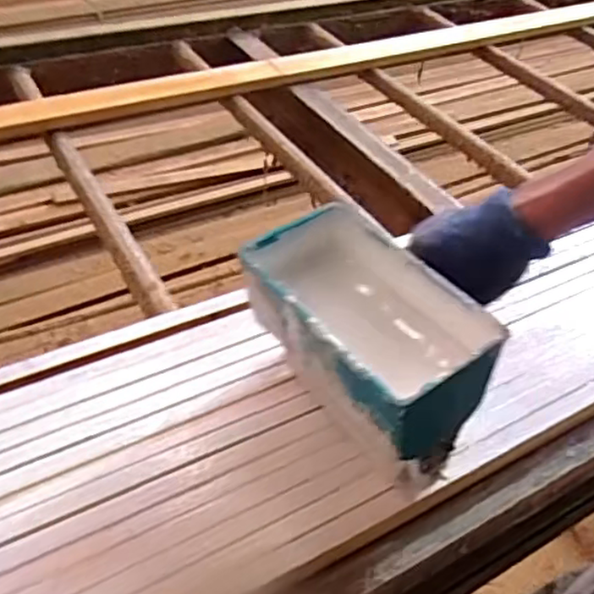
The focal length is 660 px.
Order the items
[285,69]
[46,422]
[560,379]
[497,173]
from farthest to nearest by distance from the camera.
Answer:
[285,69]
[497,173]
[560,379]
[46,422]

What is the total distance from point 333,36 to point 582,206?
1.080 m

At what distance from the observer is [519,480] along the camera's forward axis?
57.7cm

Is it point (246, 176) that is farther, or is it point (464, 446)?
point (246, 176)

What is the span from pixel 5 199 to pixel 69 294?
1.592 ft

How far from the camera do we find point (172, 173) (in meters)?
2.306

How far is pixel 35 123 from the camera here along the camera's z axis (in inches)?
38.59

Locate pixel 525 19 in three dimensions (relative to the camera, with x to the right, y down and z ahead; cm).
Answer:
(51.2, -62.0, 147.9)

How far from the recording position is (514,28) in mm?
1462

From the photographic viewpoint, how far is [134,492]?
507mm

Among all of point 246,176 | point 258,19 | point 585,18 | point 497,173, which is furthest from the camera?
point 246,176

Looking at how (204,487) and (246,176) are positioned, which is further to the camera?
(246,176)

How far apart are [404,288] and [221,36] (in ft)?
3.284

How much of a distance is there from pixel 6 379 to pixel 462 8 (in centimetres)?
146.3

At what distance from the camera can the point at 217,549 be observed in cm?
48.2

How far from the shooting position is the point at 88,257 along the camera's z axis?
193.9cm

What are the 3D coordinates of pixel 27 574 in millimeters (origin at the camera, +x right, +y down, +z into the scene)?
(-184, 190, 457)

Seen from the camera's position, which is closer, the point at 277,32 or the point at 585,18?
the point at 277,32

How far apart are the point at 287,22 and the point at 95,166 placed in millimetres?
1123

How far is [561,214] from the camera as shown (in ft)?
1.590

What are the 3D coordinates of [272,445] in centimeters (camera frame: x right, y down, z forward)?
(-2.0, 12.2, 54.6)

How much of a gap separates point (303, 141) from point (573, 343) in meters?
0.645

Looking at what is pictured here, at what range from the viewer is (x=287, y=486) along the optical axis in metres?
0.522
